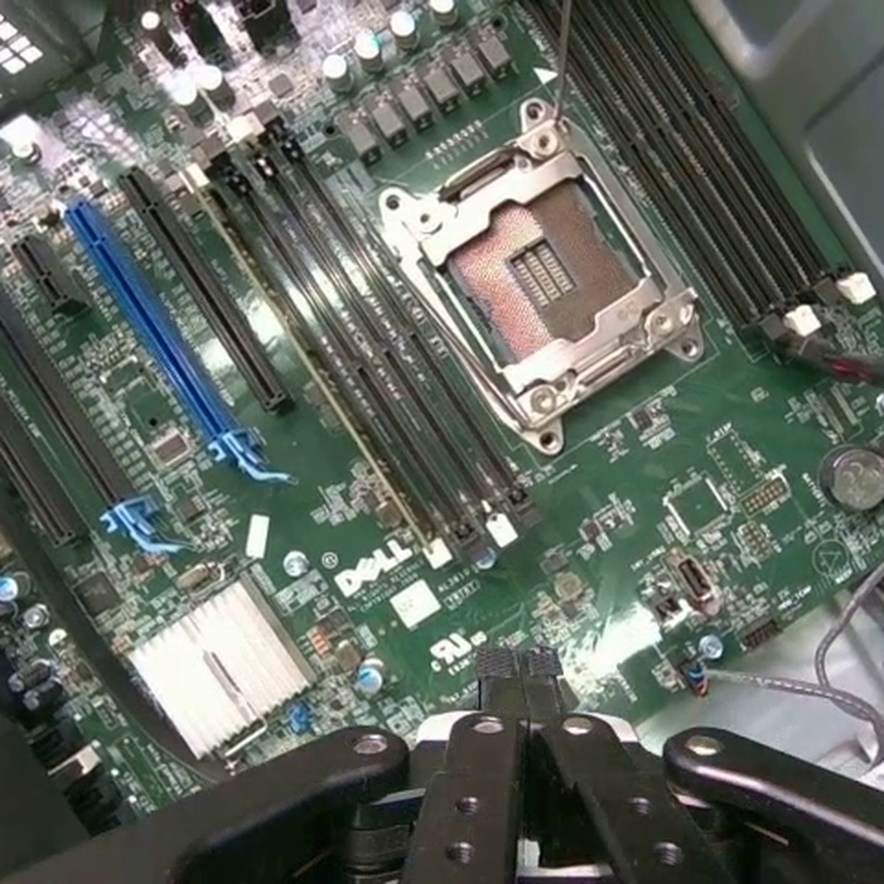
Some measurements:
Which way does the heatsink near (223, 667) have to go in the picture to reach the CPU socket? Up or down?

Up

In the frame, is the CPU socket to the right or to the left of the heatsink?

Right

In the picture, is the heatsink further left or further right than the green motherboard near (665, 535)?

Left

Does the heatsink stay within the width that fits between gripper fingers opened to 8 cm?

Yes

